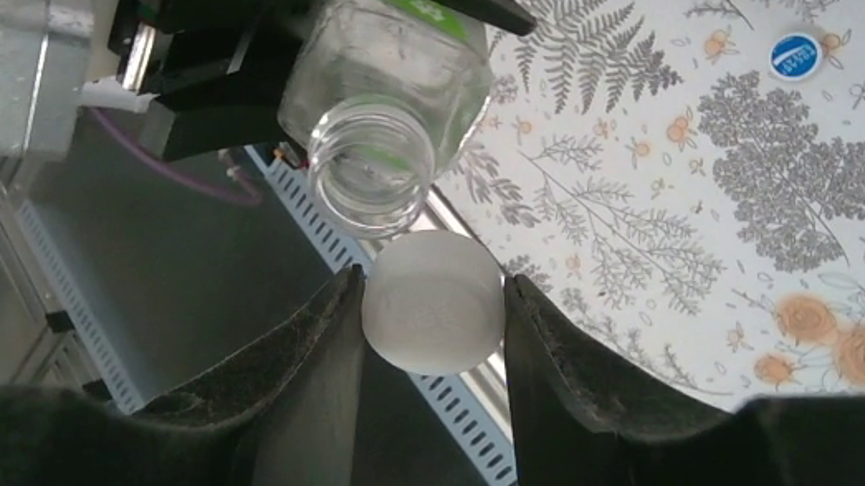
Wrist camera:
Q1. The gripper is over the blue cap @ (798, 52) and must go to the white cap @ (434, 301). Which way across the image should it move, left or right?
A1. left

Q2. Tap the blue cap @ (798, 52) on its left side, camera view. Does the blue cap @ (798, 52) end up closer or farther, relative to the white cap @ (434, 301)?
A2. farther

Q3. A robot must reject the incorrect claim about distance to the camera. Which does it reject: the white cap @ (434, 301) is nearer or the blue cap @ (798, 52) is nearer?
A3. the blue cap is nearer

